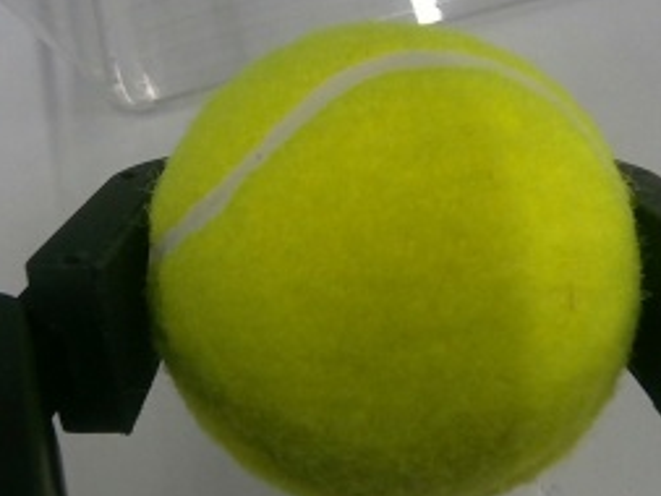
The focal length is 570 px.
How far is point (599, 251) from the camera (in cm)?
7.1
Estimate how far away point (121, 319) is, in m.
0.074
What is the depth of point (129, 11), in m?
0.206
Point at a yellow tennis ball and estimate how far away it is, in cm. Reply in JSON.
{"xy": [395, 278], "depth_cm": 6.6}
